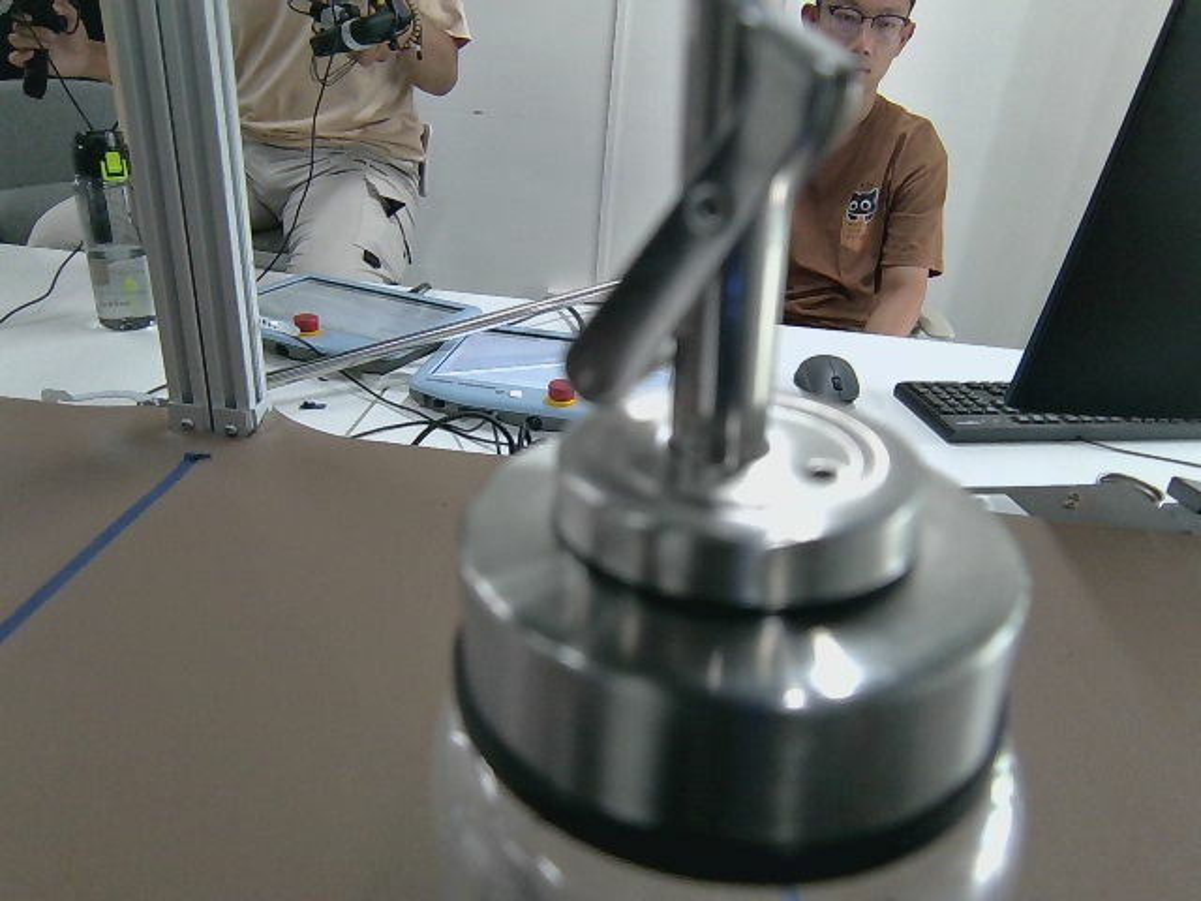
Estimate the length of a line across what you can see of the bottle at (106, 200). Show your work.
True size ≈ 23.7 cm
Opposite edges: (94, 130), (128, 328)
Apparent size = sqrt((128 - 94)^2 + (328 - 130)^2) = 201 px
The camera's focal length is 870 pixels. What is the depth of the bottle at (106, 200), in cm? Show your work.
Distance from the camera = focal length * true size / apparent size = 870 * 23.7 / 201 = 102.6 cm
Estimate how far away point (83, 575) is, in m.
0.492
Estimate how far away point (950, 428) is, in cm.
97.9
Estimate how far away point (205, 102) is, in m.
0.534
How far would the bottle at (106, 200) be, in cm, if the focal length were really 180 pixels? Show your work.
Distance from the camera = focal length * true size / apparent size = 180 * 23.7 / 201 = 21.2 cm
